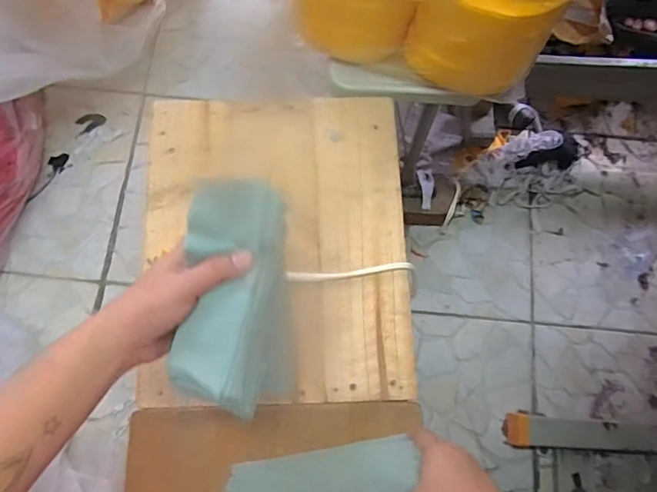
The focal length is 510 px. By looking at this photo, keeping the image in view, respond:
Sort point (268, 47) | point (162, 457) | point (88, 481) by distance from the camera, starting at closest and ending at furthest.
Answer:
point (162, 457) < point (88, 481) < point (268, 47)

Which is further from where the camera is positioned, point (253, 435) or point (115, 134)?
point (115, 134)

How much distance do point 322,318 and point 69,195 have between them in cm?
74.9

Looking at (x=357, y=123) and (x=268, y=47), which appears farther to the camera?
(x=268, y=47)

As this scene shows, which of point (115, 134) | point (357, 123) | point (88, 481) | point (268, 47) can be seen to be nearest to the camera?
point (357, 123)

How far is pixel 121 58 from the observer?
106.0 centimetres

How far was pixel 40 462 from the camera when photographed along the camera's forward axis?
0.35m

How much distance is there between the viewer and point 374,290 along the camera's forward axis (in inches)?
22.15

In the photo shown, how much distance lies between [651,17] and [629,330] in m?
0.62

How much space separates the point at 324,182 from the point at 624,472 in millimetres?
784

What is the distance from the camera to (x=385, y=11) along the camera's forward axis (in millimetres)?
554

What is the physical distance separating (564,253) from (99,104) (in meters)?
1.03

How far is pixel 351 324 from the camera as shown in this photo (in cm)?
55.6

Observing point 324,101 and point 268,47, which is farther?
point 268,47

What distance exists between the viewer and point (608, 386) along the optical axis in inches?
38.11

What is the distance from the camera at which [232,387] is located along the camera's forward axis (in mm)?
388

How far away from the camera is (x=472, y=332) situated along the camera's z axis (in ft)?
3.34

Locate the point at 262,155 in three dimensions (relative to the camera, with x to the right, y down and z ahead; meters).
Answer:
(-0.081, -0.111, 0.626)

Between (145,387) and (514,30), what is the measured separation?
1.747 feet

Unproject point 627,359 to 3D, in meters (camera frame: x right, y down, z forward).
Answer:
(0.574, 0.218, 0.977)

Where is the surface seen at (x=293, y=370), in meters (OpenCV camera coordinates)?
(-0.038, 0.134, 0.546)

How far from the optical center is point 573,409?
3.154ft

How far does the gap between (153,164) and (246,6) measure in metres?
0.76
